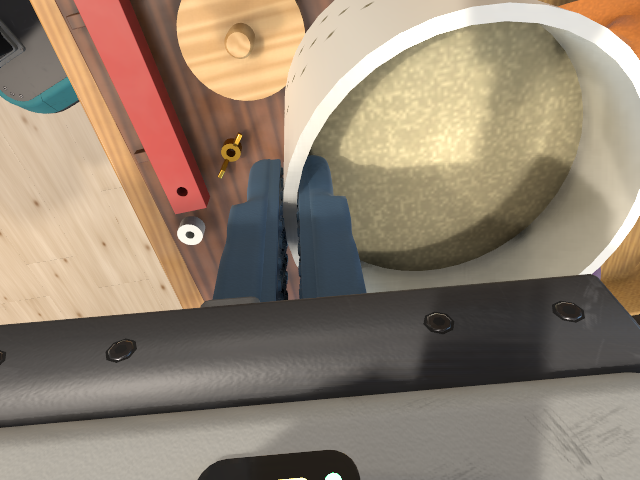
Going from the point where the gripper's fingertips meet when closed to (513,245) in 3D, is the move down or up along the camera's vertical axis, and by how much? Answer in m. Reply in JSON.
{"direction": "down", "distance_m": 0.023}

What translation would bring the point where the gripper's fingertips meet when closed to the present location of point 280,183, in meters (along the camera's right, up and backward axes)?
(-0.002, -0.002, 0.018)

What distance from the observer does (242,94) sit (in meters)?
0.391

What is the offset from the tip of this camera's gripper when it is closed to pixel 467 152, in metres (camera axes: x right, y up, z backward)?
(0.065, 0.012, -0.005)

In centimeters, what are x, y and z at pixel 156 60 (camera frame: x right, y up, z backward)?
(-13.9, 15.3, -38.7)

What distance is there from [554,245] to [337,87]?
0.360ft

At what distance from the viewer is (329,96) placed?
0.386 feet

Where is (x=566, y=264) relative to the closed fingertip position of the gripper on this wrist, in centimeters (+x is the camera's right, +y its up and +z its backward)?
(10.0, -2.9, -0.2)

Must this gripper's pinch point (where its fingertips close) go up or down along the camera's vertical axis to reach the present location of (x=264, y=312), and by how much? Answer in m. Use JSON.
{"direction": "down", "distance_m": 0.033}

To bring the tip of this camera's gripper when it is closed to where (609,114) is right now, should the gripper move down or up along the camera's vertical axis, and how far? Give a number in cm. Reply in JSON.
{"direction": "up", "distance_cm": 2.0}

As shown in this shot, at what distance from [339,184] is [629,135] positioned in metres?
0.094

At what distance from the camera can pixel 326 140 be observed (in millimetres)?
162

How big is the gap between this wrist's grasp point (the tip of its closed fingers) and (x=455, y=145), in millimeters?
61

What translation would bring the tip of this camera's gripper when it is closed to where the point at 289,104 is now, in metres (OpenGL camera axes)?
(-0.001, 0.029, -0.005)

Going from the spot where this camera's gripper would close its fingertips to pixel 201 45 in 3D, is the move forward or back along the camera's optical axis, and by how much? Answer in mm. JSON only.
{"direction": "forward", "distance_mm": 204}

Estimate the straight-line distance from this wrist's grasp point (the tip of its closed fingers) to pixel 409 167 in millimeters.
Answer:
45

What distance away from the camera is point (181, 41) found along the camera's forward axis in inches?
14.34

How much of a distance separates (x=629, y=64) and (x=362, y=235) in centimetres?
10.3

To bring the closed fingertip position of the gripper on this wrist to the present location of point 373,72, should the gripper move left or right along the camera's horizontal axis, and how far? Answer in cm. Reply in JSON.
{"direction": "right", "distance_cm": 2.8}

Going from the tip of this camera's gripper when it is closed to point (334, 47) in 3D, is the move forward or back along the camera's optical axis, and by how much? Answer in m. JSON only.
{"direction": "back", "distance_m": 0.023}
